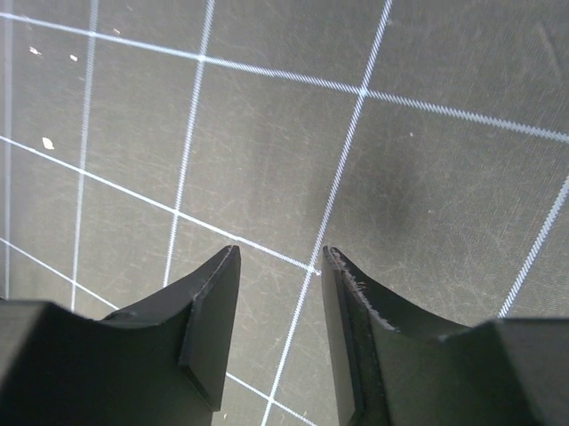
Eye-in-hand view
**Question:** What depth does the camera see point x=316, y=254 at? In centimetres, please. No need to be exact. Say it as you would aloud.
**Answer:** Twenty-two centimetres

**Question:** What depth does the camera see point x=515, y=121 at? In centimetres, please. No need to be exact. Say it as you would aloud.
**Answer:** Sixteen centimetres

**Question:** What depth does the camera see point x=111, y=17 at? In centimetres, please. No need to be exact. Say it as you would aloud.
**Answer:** Twenty-five centimetres

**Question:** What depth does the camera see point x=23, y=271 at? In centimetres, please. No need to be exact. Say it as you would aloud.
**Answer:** Thirty-six centimetres

